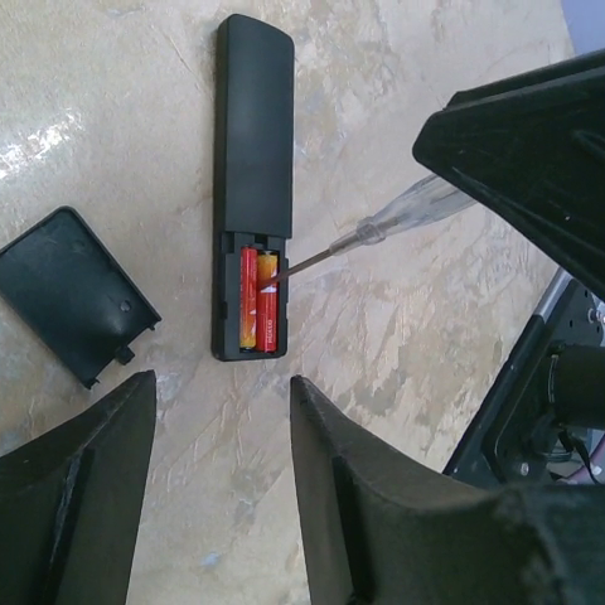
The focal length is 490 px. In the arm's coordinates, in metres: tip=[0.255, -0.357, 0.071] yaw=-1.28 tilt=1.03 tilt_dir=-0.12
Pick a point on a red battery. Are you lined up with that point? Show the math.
Red battery: pixel (247, 252)
Spot straight below the gripper: (144, 375)
Offset right in the picture ≈ 0.042 m
Offset up in the picture ≈ 0.052 m
Picture right, in the arm's axes = (cos(yaw), sin(yaw)) = (cos(-1.28), sin(-1.28)) = (0.287, -0.958)
Picture up, in the arm's axes = (-sin(yaw), cos(yaw)) = (0.958, 0.287)
Move = offset right × picture right + offset up × picture up = 0.042 × (0.287, -0.958) + 0.052 × (0.958, 0.287) = (0.062, -0.025) m
Goal = tip + move = (0.255, -0.357) + (0.062, -0.025) = (0.317, -0.382) m
Distance to move = √(0.062² + (-0.025)²) = 0.067 m
Lined up (within 0.02 m)? 0.067 ≥ 0.02, so no
